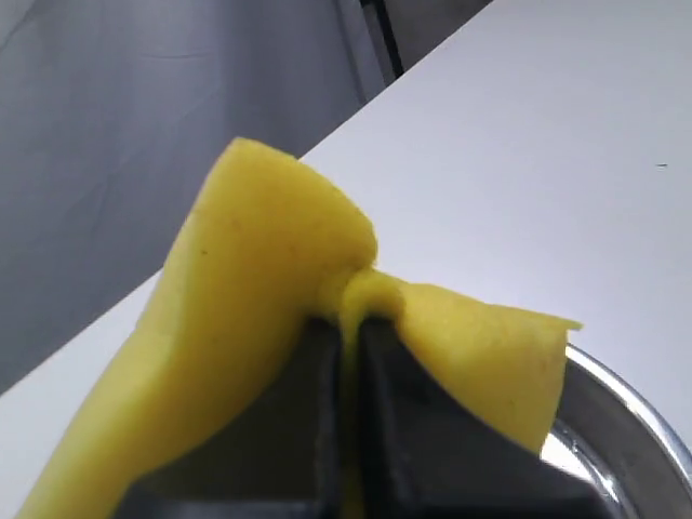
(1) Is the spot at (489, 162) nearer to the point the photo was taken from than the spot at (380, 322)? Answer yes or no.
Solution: No.
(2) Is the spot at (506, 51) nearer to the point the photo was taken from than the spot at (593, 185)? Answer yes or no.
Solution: No.
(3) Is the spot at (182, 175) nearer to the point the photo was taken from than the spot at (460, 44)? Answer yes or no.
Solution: No.
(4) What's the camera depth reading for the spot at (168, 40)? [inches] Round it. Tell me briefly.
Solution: About 34 in.
